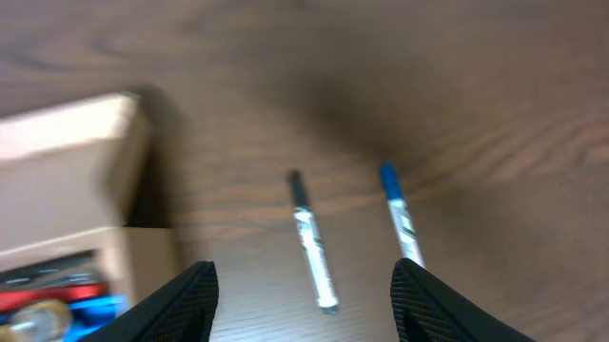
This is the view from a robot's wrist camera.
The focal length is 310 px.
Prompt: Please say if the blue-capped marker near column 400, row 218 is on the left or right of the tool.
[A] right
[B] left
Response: A

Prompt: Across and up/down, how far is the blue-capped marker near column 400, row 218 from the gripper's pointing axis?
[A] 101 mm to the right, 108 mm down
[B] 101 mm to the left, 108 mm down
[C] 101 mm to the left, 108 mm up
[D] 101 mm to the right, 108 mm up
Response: A

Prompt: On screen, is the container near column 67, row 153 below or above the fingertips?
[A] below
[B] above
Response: B

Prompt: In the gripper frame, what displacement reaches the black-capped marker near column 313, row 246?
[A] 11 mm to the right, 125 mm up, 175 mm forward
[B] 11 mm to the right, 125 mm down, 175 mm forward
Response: B

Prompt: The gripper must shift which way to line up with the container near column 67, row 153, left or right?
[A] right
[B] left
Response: B

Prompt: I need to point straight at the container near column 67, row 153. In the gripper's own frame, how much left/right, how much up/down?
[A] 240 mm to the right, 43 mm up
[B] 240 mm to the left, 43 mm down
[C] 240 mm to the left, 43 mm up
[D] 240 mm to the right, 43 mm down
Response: B

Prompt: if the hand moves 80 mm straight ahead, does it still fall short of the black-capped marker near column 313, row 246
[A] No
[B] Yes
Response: B

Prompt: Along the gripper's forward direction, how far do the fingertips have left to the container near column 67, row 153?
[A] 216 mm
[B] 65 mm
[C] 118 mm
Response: A

